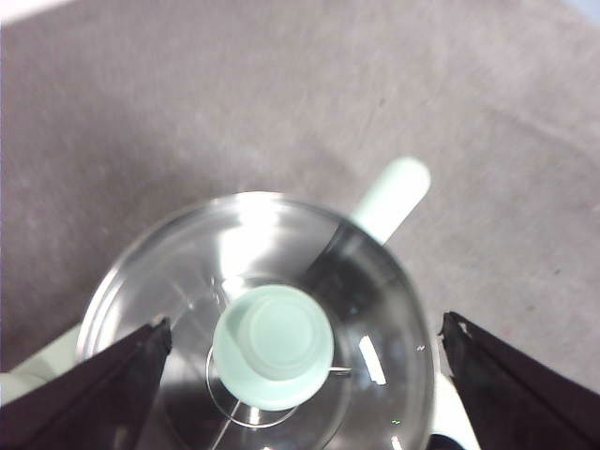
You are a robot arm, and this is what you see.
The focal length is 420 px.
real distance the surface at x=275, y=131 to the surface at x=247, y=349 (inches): 11.5
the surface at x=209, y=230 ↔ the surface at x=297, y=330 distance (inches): 3.1
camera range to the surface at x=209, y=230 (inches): 8.3
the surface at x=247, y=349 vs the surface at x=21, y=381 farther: surface at x=21, y=381
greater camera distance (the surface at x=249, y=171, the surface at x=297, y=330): surface at x=249, y=171
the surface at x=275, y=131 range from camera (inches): 16.3
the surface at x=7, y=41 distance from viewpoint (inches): 15.8
